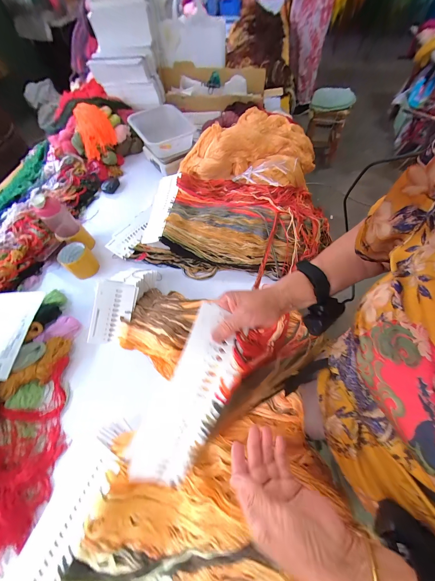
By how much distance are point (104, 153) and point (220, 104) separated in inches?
27.80

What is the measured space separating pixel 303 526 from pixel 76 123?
4.395 feet

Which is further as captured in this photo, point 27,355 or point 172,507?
point 27,355

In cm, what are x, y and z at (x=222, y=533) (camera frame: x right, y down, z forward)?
(0.8, 35.6, 33.8)

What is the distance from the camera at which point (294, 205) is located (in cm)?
66.2

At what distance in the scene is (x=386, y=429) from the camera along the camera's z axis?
0.728 feet

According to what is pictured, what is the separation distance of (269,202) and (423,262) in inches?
21.37

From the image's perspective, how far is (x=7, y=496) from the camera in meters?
0.443

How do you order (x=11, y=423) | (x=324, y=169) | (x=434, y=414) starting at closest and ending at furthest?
(x=434, y=414) < (x=11, y=423) < (x=324, y=169)

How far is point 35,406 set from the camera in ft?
1.758

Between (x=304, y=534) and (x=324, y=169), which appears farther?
(x=324, y=169)

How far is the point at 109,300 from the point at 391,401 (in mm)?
503

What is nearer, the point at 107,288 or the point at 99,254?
the point at 107,288

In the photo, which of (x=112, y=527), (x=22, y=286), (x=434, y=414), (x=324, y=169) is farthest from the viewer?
(x=324, y=169)

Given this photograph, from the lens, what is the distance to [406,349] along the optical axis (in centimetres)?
18.5

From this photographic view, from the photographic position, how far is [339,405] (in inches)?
11.78

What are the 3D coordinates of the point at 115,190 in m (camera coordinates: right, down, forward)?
(-0.426, -0.426, 0.931)

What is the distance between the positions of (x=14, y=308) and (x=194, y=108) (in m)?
1.331

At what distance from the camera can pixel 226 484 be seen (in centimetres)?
37.6

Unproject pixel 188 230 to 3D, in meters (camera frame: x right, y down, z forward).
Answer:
(-0.084, -0.183, 0.656)

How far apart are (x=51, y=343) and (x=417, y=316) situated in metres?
0.696

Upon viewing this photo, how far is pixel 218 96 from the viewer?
115.0cm

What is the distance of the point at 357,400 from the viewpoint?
0.847ft
